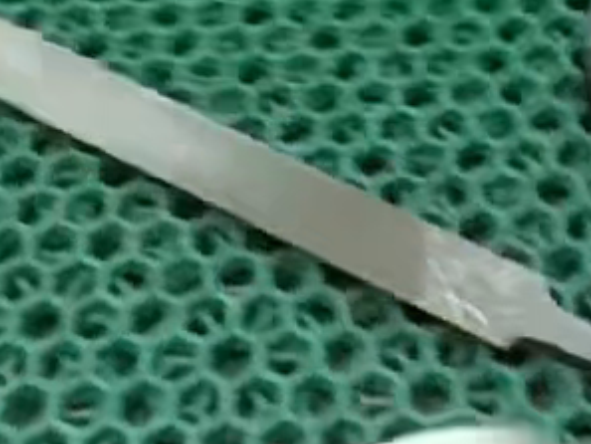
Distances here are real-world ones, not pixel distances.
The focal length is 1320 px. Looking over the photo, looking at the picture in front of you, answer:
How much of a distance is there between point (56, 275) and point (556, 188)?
11.3 cm

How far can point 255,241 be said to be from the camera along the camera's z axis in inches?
11.58

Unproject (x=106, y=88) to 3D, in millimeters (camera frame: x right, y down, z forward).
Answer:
(-46, -32, 327)

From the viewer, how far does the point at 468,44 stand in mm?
328

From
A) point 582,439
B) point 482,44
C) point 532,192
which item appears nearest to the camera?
point 582,439

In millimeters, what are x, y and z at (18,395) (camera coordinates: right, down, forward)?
(-57, 36, 278)

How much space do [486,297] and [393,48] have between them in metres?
0.084

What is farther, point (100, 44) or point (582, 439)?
point (100, 44)

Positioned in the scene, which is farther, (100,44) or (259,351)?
(100,44)

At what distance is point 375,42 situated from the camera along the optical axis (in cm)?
33.1

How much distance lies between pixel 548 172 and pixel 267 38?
82 mm

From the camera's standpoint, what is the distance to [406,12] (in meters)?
0.337

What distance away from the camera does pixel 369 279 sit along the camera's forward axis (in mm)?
279

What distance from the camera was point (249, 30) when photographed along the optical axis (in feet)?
1.107

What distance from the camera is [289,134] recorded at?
314mm

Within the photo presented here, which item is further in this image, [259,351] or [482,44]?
[482,44]

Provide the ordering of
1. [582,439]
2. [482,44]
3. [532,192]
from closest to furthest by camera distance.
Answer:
[582,439], [532,192], [482,44]

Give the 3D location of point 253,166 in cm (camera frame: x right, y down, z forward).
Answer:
(-1.0, -1.3, 30.6)

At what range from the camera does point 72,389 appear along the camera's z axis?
27.8 cm

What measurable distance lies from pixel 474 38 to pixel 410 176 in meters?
0.047

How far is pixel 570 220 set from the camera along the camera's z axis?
0.951 feet

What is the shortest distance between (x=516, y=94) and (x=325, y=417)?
0.097 metres

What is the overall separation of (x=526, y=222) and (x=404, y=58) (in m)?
0.059
